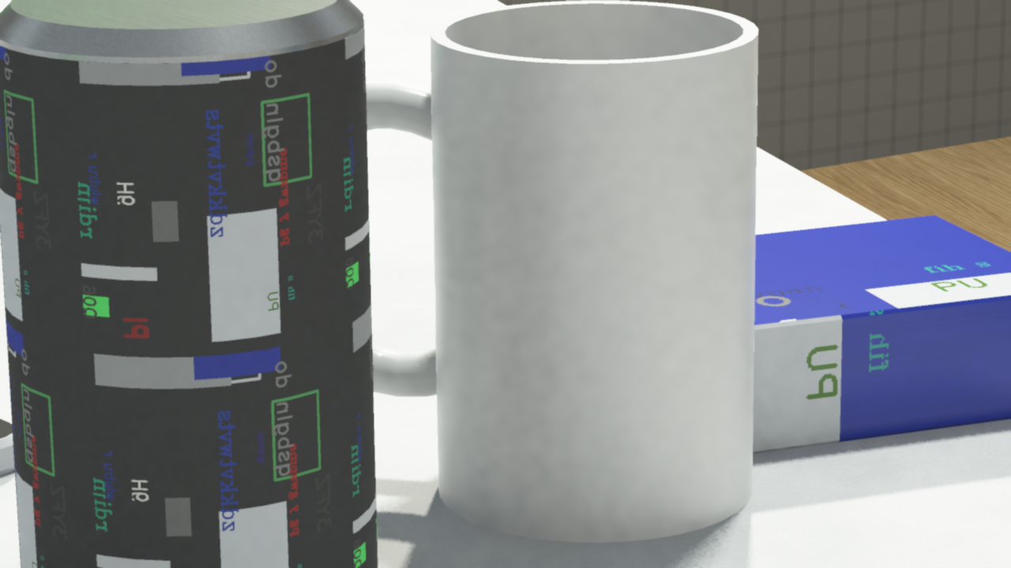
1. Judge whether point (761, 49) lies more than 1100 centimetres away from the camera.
No
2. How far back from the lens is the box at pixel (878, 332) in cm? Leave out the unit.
65.0
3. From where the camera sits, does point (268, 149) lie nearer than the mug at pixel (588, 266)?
Yes
